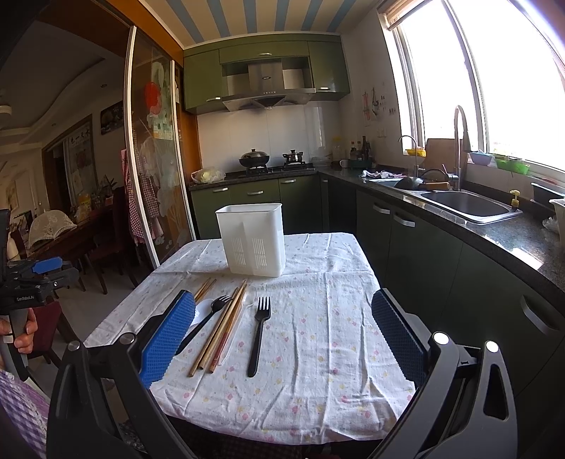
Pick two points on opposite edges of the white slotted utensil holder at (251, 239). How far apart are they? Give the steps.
True size ~ 16.8 cm
Edges: (248, 204), (254, 275)
Size in pixels = sqrt((254 - 248)**2 + (275 - 204)**2) = 71 px
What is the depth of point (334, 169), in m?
2.024
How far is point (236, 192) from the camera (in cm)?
204.0
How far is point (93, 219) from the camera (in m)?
1.629
